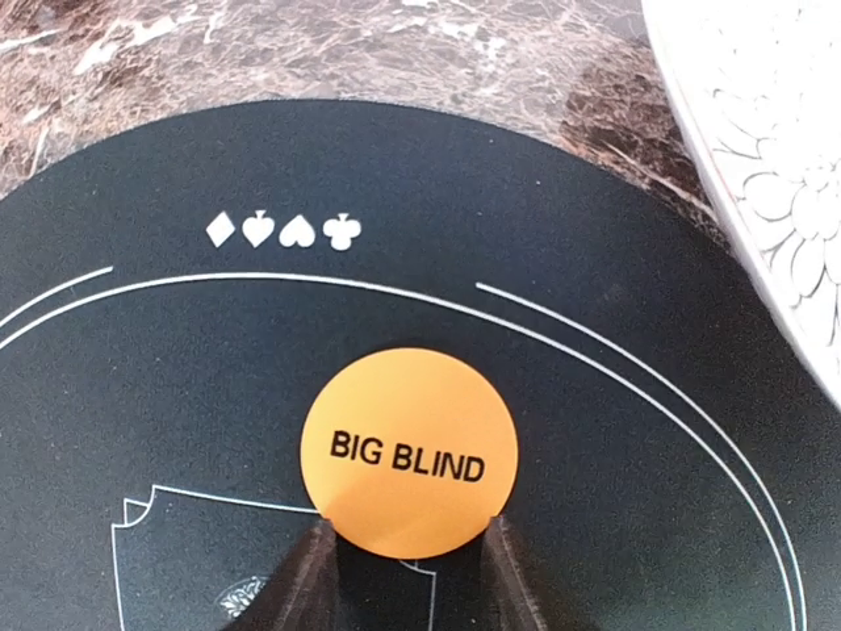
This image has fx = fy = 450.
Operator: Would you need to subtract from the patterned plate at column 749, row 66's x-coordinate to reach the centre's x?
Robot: Yes.
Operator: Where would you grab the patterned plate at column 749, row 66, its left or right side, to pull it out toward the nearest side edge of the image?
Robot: Right.
